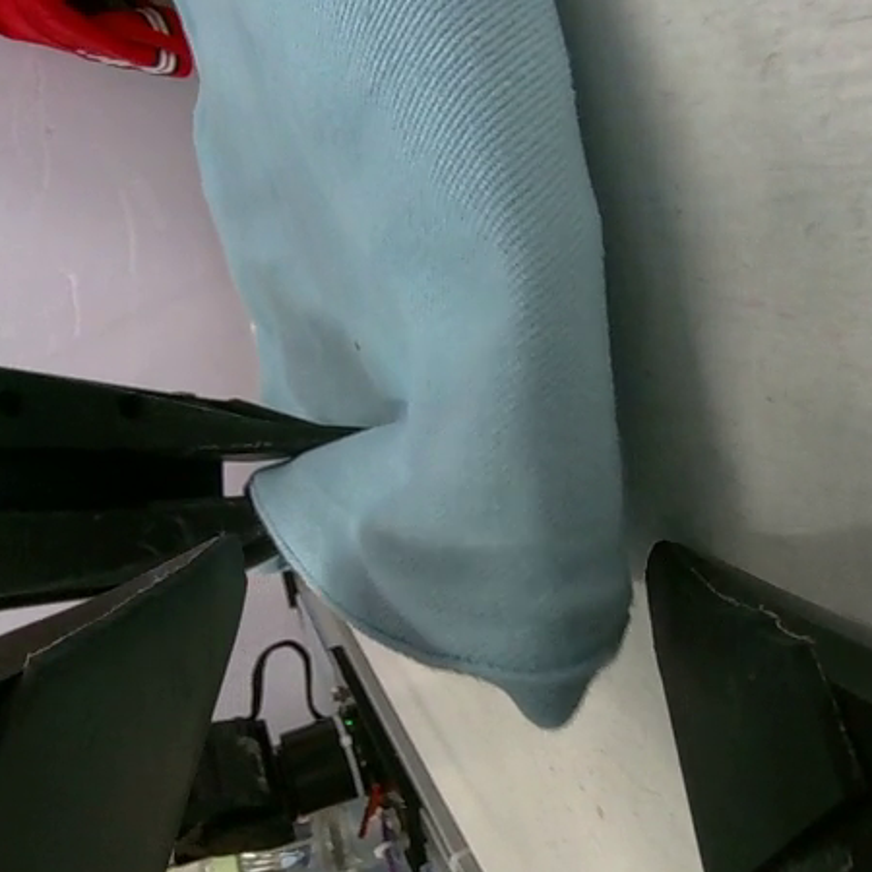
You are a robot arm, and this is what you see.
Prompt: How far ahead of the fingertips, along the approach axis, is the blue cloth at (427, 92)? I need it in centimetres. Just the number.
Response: 3.8

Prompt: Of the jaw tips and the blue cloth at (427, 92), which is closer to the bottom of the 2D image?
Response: the jaw tips

